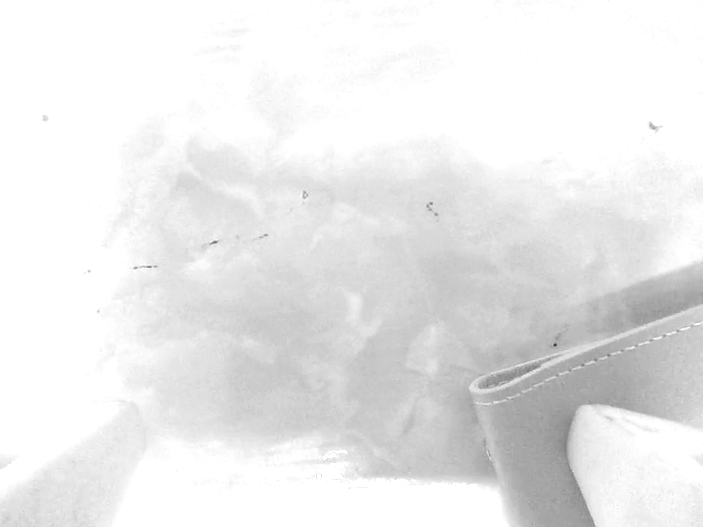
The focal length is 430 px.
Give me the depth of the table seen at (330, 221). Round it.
4 inches.

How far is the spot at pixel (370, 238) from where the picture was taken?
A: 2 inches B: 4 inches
B: 4 inches

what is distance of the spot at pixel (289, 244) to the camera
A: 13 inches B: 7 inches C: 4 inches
C: 4 inches

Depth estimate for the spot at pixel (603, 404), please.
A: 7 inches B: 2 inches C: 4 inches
C: 4 inches

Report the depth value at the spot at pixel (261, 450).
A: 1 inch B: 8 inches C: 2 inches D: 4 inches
D: 4 inches

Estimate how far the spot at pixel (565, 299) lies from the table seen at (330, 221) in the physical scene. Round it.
2 inches.

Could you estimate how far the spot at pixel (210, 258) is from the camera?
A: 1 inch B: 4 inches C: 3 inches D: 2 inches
B: 4 inches

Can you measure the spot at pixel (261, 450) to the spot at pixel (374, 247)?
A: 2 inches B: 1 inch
A: 2 inches

